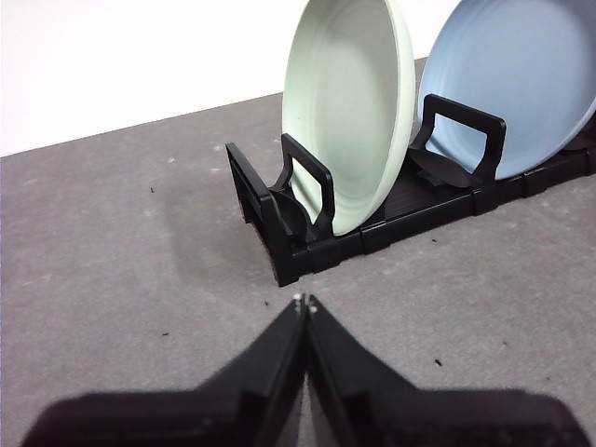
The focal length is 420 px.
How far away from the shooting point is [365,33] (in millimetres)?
320

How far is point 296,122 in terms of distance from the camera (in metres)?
0.40

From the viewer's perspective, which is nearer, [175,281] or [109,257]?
[175,281]

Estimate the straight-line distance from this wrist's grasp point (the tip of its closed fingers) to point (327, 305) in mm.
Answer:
173

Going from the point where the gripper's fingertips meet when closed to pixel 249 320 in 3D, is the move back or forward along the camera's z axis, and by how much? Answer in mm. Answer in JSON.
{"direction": "forward", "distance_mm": 167}

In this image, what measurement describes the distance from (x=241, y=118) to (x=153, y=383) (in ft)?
1.60

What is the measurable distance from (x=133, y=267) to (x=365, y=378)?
33.0 cm

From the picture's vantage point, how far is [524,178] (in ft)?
1.23

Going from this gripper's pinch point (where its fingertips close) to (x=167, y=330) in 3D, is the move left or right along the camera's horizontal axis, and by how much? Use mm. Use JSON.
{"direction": "left", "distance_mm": 98}

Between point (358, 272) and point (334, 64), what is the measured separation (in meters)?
0.18

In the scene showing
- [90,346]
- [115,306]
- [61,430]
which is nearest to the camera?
[61,430]

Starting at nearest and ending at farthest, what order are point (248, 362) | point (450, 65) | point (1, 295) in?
point (248, 362) < point (1, 295) < point (450, 65)

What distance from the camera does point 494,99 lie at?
1.321 ft

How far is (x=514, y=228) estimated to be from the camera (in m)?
0.35

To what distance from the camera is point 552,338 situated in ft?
0.83

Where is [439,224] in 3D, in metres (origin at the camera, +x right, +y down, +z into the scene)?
(0.115, 0.001, 0.363)

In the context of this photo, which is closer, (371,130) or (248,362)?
(248,362)

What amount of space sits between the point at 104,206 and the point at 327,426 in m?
0.46

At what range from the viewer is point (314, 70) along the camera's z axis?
387 millimetres

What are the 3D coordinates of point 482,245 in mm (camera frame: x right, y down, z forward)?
(140, 17, 335)

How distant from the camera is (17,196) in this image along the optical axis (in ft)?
1.74

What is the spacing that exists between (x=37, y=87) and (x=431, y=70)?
57.8 centimetres

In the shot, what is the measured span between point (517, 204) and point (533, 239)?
54 mm

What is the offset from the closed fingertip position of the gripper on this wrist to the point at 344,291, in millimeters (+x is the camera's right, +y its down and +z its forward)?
(29, 23, 179)

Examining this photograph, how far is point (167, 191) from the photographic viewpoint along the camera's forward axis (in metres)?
0.49

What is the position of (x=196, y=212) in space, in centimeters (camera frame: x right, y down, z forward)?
(-11.3, -1.2, 43.9)
